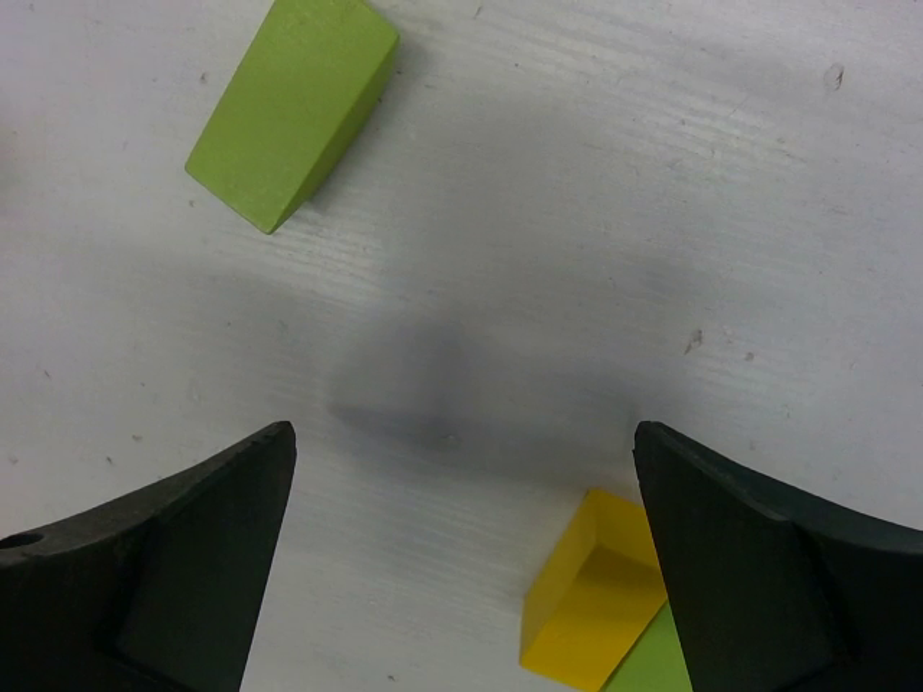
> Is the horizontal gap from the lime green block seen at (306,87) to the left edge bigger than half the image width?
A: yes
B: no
B
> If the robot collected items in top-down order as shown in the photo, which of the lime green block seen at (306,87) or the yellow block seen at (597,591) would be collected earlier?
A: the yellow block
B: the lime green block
B
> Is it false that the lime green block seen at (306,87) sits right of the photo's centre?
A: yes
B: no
A
